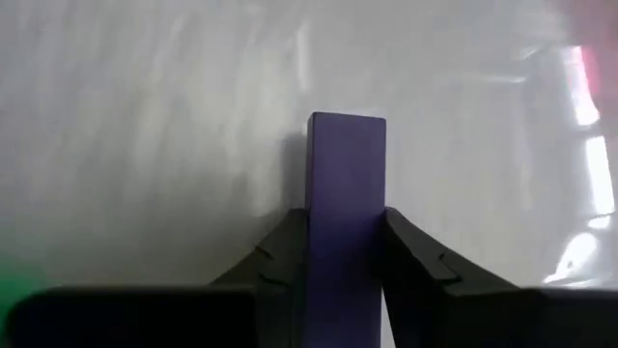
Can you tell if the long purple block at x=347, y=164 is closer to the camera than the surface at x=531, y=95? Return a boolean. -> true
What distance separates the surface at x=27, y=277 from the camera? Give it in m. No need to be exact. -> 0.09m
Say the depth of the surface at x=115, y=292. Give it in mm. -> 35mm
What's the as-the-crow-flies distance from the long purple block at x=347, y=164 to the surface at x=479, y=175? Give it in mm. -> 85mm
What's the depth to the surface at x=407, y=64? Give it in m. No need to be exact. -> 0.14m
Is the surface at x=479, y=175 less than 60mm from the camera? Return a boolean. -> false
